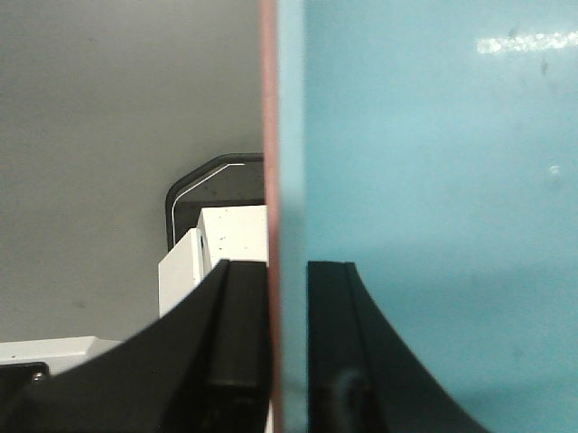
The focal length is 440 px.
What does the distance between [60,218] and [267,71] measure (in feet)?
3.31

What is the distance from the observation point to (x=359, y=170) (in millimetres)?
180

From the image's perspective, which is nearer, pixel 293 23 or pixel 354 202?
pixel 293 23

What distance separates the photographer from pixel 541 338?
0.20 metres

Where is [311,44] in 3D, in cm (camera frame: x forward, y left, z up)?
(17.2, -1.3, 5.9)

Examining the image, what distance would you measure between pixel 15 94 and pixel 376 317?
1.26m

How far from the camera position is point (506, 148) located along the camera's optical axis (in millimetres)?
184

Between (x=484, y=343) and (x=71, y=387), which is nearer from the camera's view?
(x=71, y=387)

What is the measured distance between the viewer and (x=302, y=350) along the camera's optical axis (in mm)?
90

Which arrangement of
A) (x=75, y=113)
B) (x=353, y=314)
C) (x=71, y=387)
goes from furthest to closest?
(x=75, y=113) → (x=353, y=314) → (x=71, y=387)

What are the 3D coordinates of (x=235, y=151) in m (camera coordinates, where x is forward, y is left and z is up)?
(1.190, 0.114, 0.123)

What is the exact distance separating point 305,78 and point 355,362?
0.12m

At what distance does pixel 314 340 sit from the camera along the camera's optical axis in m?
0.08

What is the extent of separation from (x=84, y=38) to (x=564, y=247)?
3.260 feet

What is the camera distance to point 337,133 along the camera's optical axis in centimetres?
17.8

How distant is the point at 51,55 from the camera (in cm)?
92.7

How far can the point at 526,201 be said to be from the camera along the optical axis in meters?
0.19

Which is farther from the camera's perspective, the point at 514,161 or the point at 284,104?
the point at 514,161

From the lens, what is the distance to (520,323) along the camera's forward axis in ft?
0.64

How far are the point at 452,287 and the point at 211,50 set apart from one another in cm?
94.2

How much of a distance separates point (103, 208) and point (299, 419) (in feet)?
3.19

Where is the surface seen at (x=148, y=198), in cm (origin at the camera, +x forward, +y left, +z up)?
(101.9, 29.6, -0.3)

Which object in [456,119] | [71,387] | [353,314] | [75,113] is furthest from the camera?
[75,113]
